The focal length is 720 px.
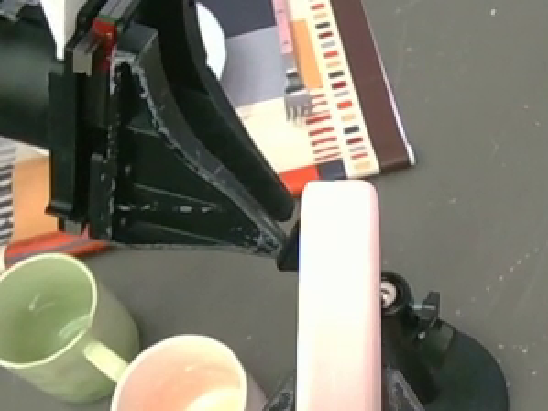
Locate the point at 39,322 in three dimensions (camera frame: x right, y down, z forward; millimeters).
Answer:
(-177, 90, 565)

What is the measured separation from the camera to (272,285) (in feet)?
1.90

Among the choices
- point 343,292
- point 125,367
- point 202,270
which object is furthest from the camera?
point 202,270

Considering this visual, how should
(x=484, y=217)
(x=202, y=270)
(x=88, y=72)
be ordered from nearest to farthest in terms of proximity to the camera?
(x=88, y=72) < (x=484, y=217) < (x=202, y=270)

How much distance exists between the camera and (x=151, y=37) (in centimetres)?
28.1

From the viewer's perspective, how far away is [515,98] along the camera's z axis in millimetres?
626

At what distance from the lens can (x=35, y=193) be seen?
2.254 feet

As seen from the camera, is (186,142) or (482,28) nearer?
(186,142)

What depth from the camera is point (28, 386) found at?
22.87 inches

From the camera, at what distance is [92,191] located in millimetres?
318

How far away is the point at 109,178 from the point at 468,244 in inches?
13.02

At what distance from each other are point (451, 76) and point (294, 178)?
178 mm

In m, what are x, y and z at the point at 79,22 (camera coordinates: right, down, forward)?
(-0.068, -0.064, 0.276)

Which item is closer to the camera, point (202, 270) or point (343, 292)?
point (343, 292)

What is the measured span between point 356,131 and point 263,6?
200 mm

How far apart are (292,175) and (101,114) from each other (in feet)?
1.10

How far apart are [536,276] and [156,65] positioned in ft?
1.17

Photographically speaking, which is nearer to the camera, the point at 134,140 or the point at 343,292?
the point at 343,292

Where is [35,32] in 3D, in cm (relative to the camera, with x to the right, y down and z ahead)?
(-9.3, -6.8, 30.6)

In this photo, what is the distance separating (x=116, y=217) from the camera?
32.7 cm

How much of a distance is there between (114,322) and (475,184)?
0.30 metres

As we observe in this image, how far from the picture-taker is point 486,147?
60.3 centimetres

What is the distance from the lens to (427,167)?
0.61 metres
